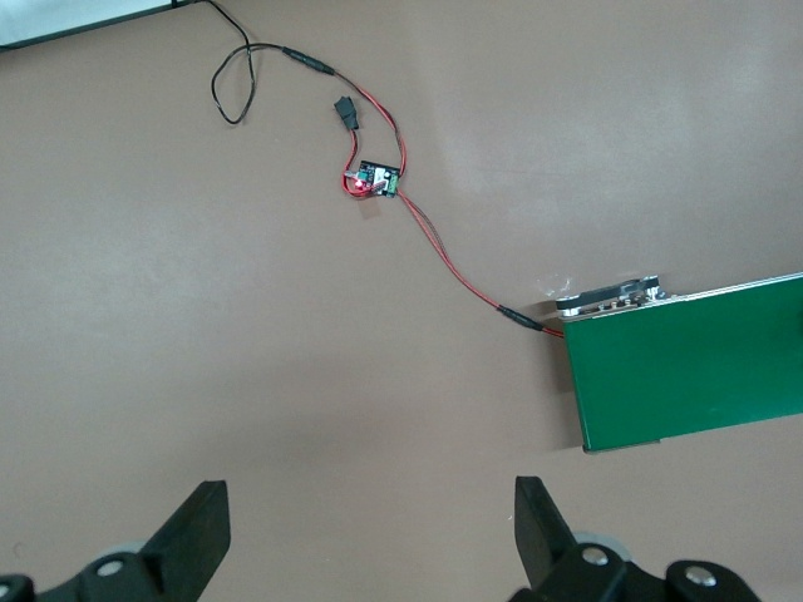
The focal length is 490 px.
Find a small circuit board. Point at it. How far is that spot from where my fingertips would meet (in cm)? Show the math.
Where the fingertips would meet: at (374, 490), depth ≈ 16.4 cm
Small circuit board: at (372, 174), depth ≈ 58.3 cm
Ahead = object depth - fingertip depth = 58.3 - 16.4 = 41.9 cm
Right of the fingertips ≈ -3.0 cm
Down from the fingertips ≈ -22.0 cm
Straight-line distance = √(ahead² + right² + down²) = √(41.9² + (-3.0)² + (-22.0)²) = 47.4 cm
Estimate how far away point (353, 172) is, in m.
0.591
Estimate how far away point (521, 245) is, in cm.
59.1
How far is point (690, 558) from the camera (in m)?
0.619
